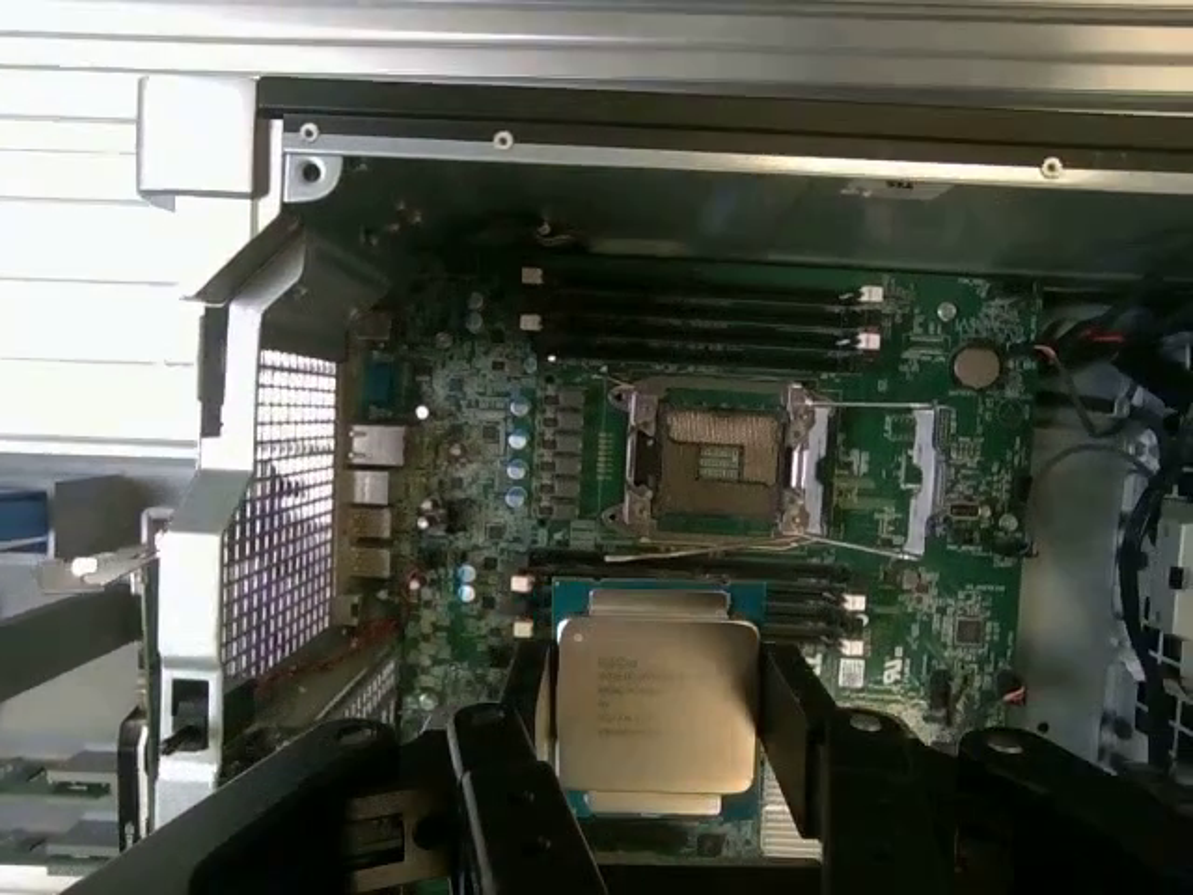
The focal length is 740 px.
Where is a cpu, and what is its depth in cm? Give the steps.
Pixel: (657, 716)
Opposite edges: (648, 582), (648, 813)
Apparent size = 813 - 582 = 231 px
Physical size ~ 4.4 cm
Depth = focal length * physical size / apparent size = 740 * 4.4 / 231 = 14.1 cm
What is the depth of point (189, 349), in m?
0.365
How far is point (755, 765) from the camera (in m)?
0.140
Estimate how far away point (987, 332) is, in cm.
33.4
